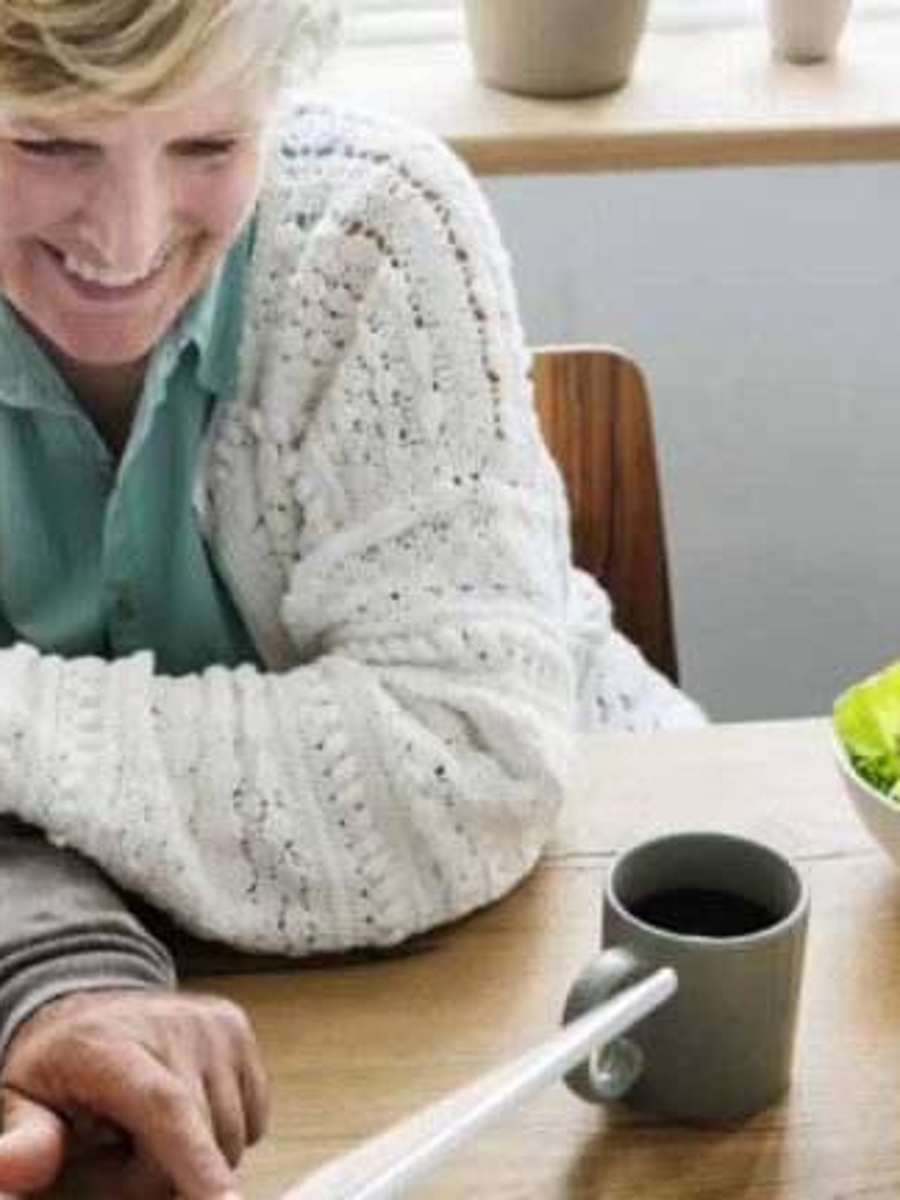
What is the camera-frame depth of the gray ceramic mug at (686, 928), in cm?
117.1
